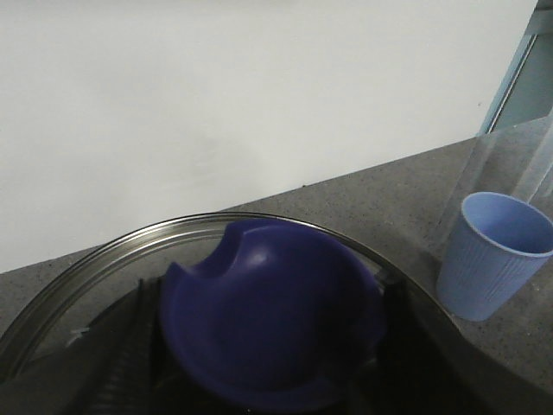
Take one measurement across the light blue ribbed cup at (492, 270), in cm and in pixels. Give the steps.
Real span ≈ 12.1 cm
Edge pixels: (474, 320), (518, 200)
Span in pixels = √((518 - 474)² + (320 - 200)²) = 128 px
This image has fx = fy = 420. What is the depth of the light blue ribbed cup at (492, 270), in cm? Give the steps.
Depth = focal length · real span / span in pixels = 420 · 12.1 / 128 = 39.7 cm
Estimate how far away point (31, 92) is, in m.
0.308
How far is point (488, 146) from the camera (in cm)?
69.8
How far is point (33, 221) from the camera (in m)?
0.371
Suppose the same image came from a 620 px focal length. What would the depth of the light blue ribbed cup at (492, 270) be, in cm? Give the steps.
Depth = focal length · real span / span in pixels = 620 · 12.1 / 128 = 58.6 cm
